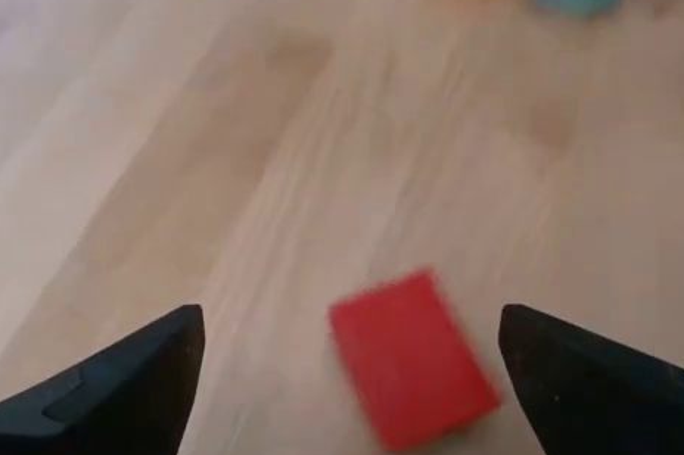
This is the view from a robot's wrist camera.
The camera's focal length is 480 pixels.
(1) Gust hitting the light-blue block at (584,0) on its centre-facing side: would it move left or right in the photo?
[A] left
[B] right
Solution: [B] right
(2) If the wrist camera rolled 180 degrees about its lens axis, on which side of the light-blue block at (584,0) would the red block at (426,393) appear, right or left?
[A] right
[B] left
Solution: [A] right
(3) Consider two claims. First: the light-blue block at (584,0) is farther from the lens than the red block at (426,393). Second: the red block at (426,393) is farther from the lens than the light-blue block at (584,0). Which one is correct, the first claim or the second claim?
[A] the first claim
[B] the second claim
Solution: [A] the first claim
